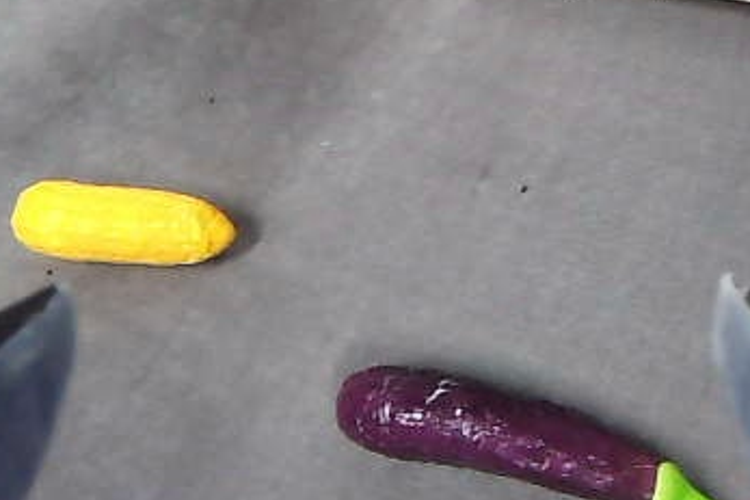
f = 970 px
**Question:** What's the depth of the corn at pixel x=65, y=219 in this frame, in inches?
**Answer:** Roughly 20.9 inches.

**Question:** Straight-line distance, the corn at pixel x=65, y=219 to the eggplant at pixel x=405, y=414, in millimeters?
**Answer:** Roughly 228 millimeters.

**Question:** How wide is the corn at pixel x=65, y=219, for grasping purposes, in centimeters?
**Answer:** Roughly 4.1 centimeters.

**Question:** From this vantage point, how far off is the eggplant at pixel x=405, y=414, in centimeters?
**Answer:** Roughly 42.0 centimeters.

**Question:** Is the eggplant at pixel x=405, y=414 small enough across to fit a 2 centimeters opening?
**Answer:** No.

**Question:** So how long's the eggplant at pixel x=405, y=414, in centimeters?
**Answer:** Roughly 15.2 centimeters.

